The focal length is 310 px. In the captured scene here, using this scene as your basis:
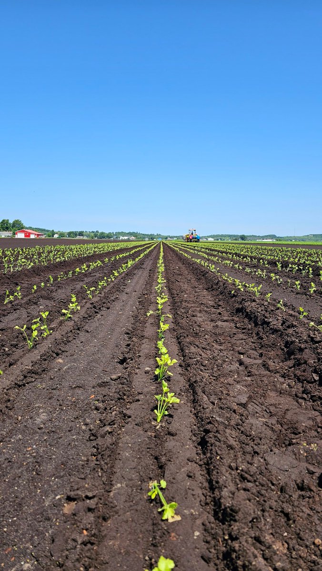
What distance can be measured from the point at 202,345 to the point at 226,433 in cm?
283

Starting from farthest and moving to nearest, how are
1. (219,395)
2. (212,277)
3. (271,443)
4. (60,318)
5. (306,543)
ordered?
(212,277) → (60,318) → (219,395) → (271,443) → (306,543)

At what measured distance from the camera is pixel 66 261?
21.4m

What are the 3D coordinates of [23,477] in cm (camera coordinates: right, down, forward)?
(-128, 180, 290)

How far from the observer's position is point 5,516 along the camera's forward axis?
8.23ft

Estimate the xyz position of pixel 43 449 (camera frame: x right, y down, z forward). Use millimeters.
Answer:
(-1243, 1736, 3279)

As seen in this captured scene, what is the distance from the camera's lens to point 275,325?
7027 millimetres

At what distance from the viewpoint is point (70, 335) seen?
21.9 ft

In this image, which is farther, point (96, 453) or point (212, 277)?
point (212, 277)

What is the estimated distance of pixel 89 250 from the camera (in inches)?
1233

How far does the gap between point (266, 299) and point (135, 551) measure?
8408 millimetres

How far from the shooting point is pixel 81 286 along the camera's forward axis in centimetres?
1245

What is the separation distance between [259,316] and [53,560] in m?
6.58

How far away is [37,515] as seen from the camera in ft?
8.27

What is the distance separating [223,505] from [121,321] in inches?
223

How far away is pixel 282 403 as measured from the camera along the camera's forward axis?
4406 millimetres

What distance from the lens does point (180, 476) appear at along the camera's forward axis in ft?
9.55

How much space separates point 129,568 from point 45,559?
60 cm

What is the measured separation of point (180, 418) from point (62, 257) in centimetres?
2048

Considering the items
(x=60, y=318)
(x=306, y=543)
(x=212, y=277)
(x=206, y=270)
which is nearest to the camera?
(x=306, y=543)

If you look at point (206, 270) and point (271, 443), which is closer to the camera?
point (271, 443)

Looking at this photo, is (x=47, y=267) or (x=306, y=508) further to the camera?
(x=47, y=267)

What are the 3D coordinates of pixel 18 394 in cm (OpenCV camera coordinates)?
(-200, 152, 435)
